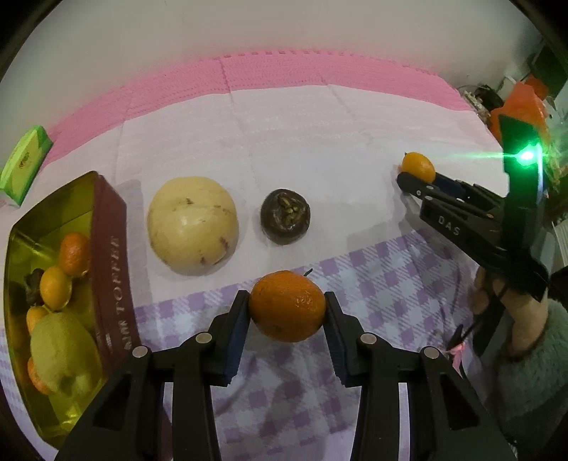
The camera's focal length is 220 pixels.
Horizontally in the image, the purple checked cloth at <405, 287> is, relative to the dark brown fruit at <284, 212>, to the right.
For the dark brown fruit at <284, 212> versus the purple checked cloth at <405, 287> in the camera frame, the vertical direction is up.
